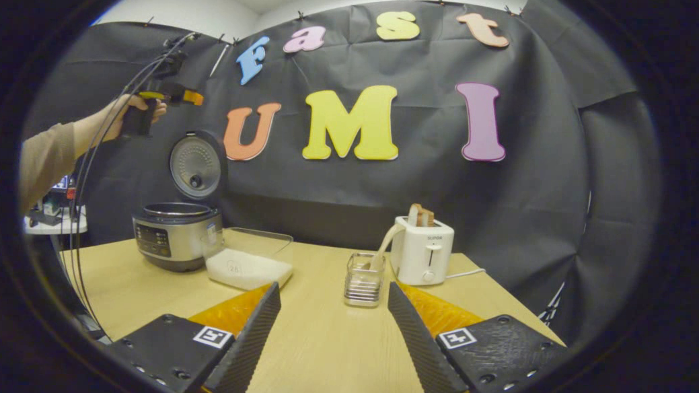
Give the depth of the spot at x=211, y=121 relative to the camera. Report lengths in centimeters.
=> 93.5 centimeters
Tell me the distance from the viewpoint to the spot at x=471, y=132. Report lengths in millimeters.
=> 603 millimeters
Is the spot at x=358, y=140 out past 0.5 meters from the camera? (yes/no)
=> Yes
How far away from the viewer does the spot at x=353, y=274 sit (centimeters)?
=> 40.4 centimeters
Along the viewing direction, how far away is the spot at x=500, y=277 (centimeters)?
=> 58.3 centimeters
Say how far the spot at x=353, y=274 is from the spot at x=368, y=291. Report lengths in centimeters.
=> 4.8 centimeters
